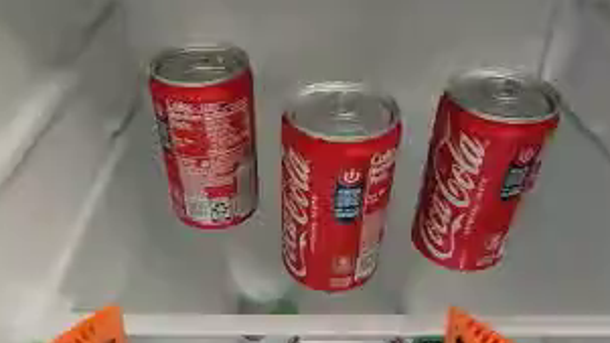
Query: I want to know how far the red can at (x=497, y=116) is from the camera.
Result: 22 centimeters or so.
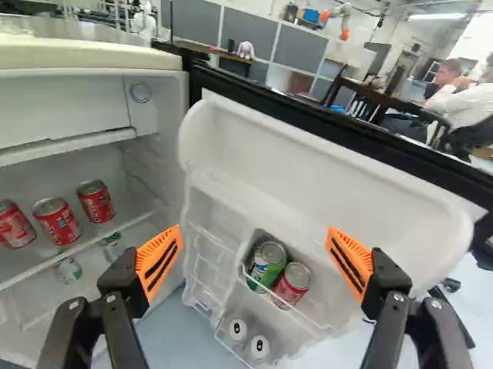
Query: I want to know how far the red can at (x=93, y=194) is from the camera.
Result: 42 centimeters or so.
